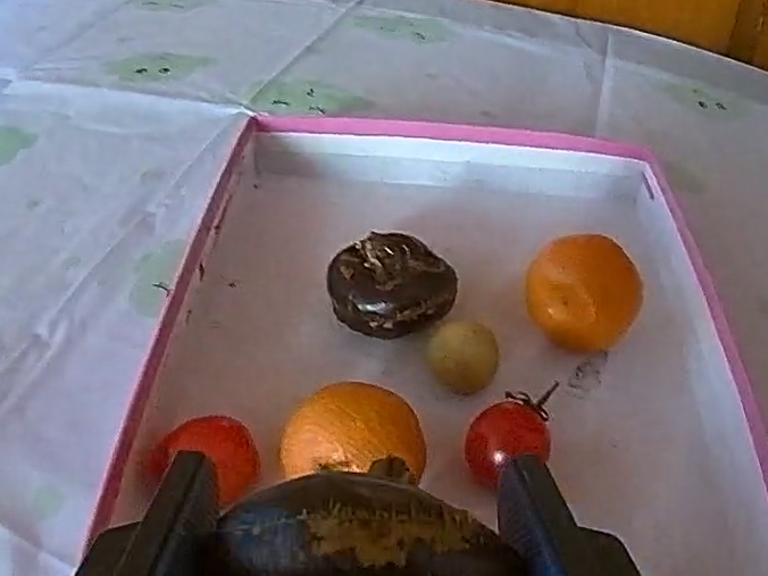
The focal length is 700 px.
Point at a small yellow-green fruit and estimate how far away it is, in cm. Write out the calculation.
Position in the image: (464, 358)
Endpoints: (462, 319), (462, 394)
Size in pixels = 394 − 319 = 75 px
True size ≈ 2.5 cm
Distance from the camera = focal length × true size ÷ size in pixels = 700 × 2.5 ÷ 75 = 23.3 cm
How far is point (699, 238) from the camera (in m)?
0.304
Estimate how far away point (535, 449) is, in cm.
19.3
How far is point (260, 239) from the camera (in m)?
0.287
